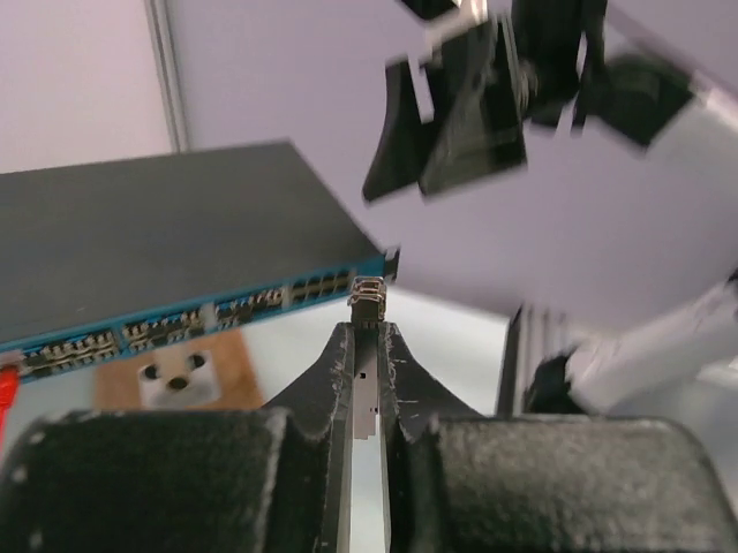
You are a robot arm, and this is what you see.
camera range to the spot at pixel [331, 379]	0.095 m
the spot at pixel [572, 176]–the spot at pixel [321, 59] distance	0.452 m
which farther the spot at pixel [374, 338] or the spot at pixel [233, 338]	the spot at pixel [233, 338]
